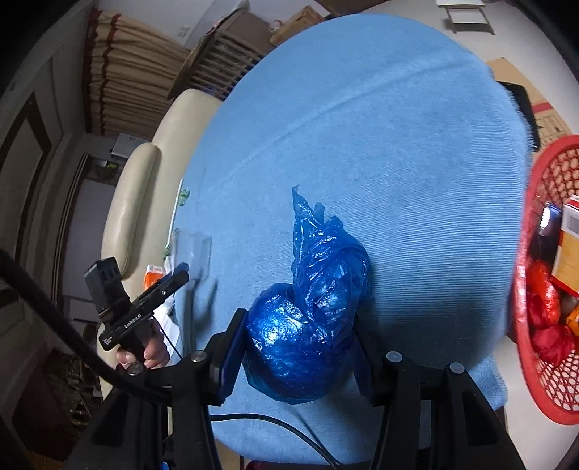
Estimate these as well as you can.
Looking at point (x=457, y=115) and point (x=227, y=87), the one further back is point (x=227, y=87).
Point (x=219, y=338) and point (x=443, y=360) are 114 mm apart.
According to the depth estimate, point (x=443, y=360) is 88 mm from the camera.
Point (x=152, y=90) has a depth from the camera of 2017 mm.
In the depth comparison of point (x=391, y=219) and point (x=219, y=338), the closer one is point (x=219, y=338).
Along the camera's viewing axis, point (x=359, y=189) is 149 mm out.
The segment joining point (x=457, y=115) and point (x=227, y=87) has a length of 2356 mm.
